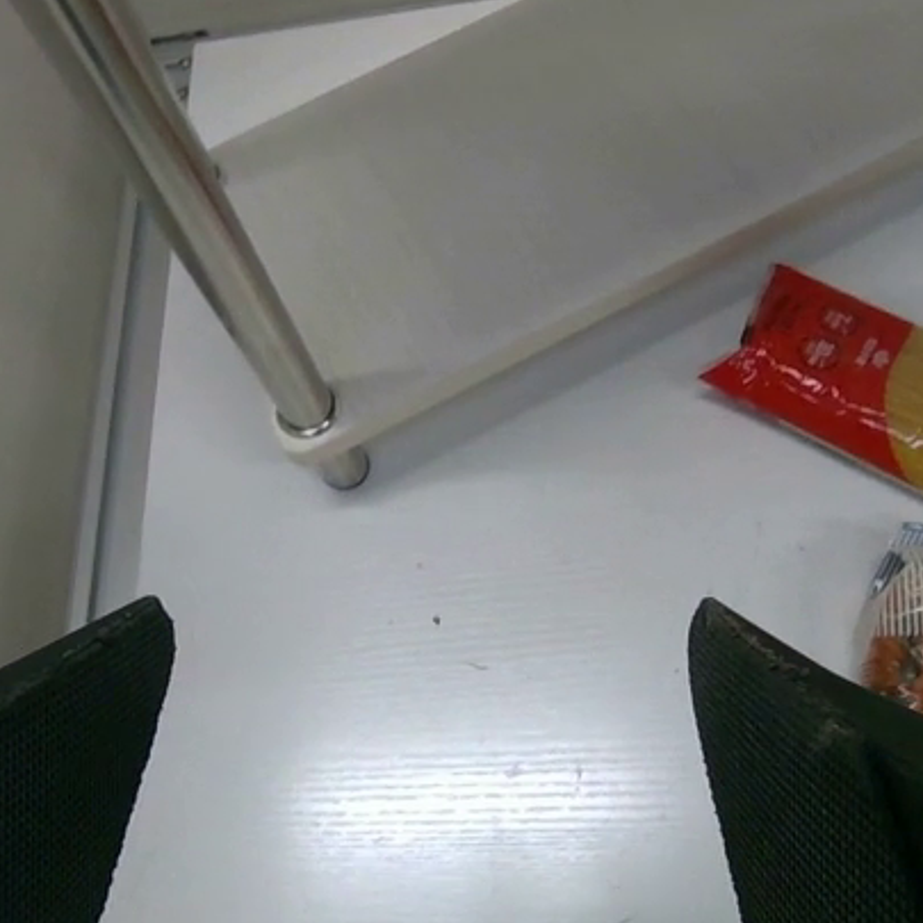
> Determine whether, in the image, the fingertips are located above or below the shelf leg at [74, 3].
below
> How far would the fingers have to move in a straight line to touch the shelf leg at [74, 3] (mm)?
176
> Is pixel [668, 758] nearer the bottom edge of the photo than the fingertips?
yes
